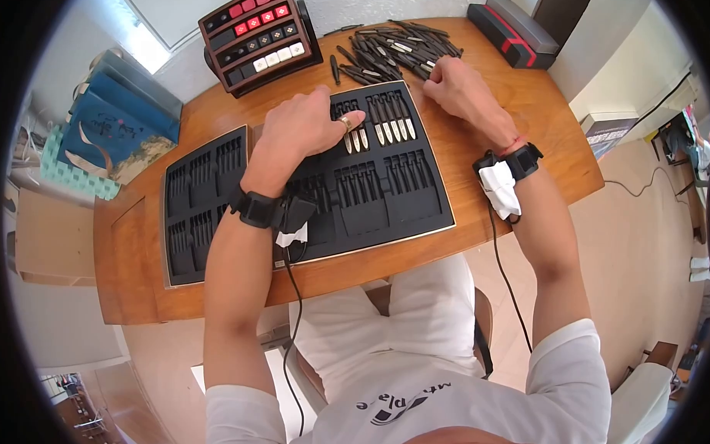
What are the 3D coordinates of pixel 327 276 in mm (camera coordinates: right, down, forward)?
(-37, 74, 314)

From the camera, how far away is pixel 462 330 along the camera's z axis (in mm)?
438

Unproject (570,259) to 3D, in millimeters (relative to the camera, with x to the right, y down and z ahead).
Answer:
(289, 52, 216)

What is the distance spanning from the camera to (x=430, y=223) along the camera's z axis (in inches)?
11.38

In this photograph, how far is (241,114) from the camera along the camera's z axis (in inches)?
15.26

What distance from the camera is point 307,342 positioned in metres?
0.497

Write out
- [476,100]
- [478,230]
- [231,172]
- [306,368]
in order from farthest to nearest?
1. [306,368]
2. [231,172]
3. [478,230]
4. [476,100]

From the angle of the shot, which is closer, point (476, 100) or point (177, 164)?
point (476, 100)

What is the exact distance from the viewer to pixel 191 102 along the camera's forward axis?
43.0 centimetres

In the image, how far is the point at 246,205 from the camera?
0.229 meters

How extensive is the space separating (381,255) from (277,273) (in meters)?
0.145

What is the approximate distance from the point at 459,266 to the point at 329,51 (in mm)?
553

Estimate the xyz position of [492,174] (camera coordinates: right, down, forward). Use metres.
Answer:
(0.163, -0.057, 0.243)

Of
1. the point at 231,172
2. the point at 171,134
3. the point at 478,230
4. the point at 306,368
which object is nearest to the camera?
the point at 478,230

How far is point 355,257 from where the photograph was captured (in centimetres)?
31.1

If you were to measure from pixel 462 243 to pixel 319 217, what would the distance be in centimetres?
19.7

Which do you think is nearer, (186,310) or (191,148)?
(186,310)

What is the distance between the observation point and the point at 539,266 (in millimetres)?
248

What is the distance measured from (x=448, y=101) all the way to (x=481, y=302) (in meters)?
0.488

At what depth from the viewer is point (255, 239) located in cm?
23.9

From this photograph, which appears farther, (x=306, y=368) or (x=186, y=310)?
(x=306, y=368)

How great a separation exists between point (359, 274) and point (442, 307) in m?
0.249

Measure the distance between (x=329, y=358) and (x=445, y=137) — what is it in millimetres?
495
